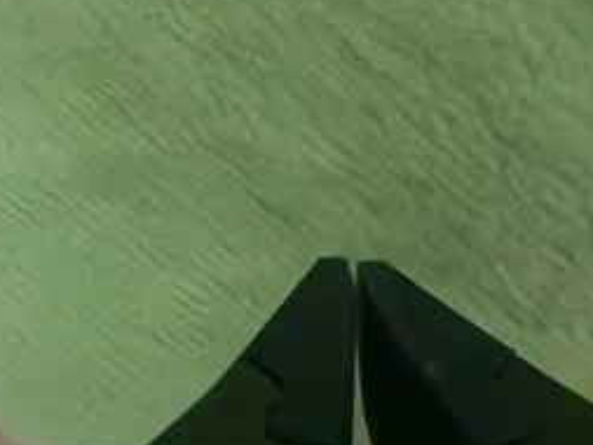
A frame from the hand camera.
Input: Please tell me the depth of the point at (540,62) as seen from the camera. (Unit: cm) No need to be exact. Reply in plain English.
Output: Estimated at 12cm.
Input: ok so the point at (99,71) and the point at (507,137), which one is further away from the camera in this shot
Reply in plain English.
Output: The point at (99,71), it's more distant.
Input: Could you estimate how far the point at (512,78) is from the camera, in cm? No need to be exact. Reply in plain English.
Output: It's about 12cm away.
Input: what is distance of the point at (577,76) to the camera
(Unit: cm) No need to be exact. Reply in plain English.
Output: Looks like 12cm.
Input: What's the z-distance of the point at (275,251) from the camera, in cm? No need to be exact. Reply in plain English.
Output: It's about 14cm away.
Input: Checking: how far is the point at (261,350) from my camera right now, in cm? No need to be exact. Reply in plain English.
Output: Its depth is about 8cm.
